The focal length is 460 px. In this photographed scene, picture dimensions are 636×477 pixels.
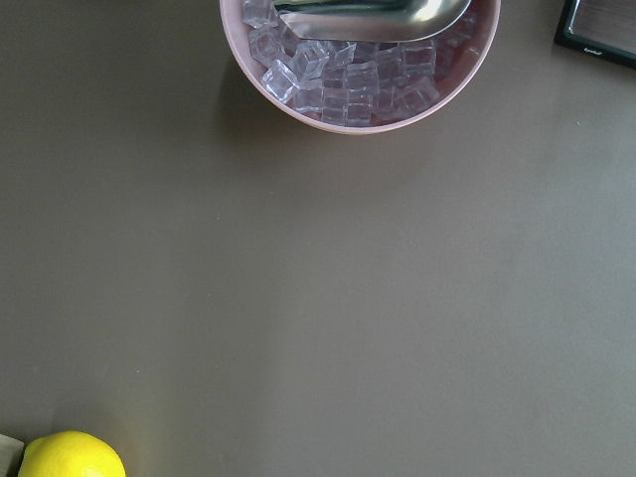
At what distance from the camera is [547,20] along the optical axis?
0.424 meters

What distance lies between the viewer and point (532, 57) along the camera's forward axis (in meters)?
0.423

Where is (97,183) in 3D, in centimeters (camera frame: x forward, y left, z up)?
(42.3, 20.4, 4.9)

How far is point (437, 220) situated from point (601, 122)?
0.577 ft

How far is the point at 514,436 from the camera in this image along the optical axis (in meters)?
0.416

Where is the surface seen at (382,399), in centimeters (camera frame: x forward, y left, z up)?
(41.7, -5.7, -14.8)

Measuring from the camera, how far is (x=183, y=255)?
16.56 inches

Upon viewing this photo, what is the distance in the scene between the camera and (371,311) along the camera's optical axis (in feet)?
1.373

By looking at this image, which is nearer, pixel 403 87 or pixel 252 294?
pixel 403 87

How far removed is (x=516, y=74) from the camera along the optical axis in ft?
1.387

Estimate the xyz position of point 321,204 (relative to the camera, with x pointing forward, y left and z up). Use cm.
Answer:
(42.1, -0.2, 3.0)

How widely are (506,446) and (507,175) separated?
0.809 feet

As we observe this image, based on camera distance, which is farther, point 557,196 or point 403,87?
point 557,196

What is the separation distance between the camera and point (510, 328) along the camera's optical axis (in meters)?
0.417

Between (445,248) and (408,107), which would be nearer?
(408,107)

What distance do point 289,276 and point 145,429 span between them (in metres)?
0.191

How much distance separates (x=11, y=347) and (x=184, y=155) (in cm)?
23.7

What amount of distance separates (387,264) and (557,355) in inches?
6.90

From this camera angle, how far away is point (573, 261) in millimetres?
418

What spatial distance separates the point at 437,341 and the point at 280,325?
14.3cm

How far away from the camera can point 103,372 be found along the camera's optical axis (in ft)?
1.375
